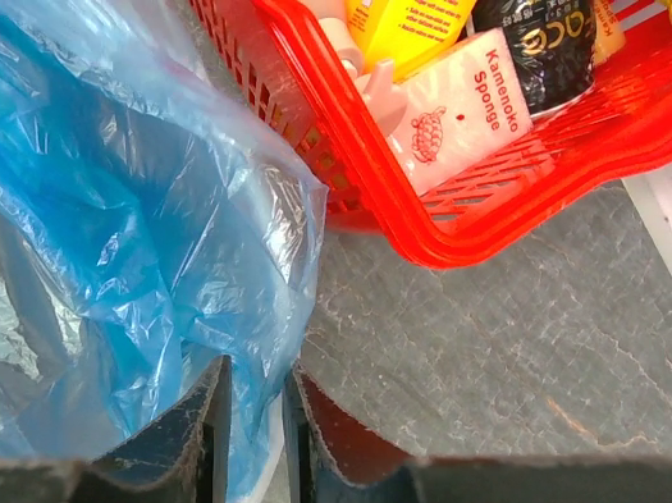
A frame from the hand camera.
[INFO] sideways move to the red shopping basket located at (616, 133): right by 156 mm
[INFO] sideways move to the blue trash bag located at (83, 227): left by 69 mm
[INFO] depth to the blue trash bag: 200 mm
